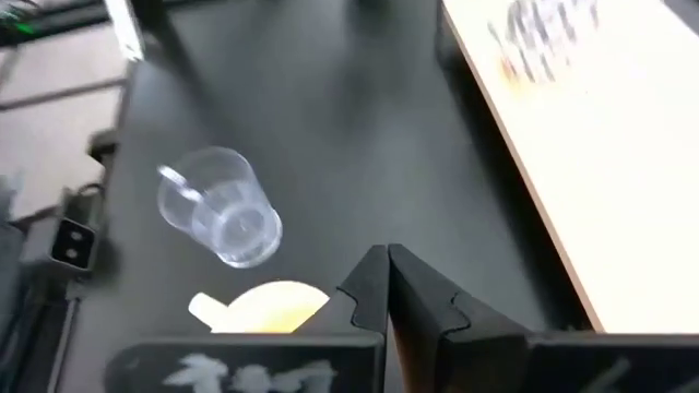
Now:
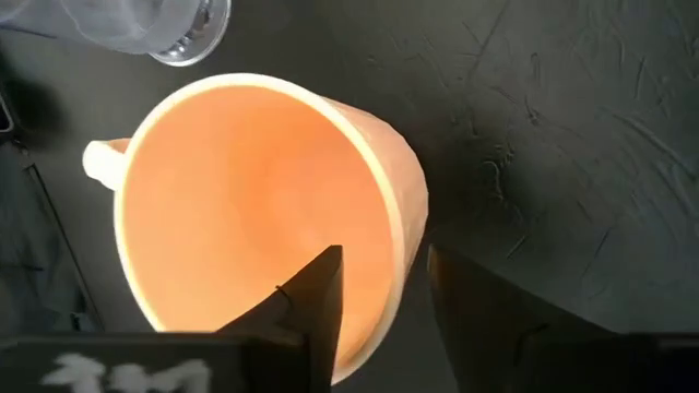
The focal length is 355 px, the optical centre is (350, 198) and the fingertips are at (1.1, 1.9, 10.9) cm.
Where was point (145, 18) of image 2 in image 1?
[227, 238]
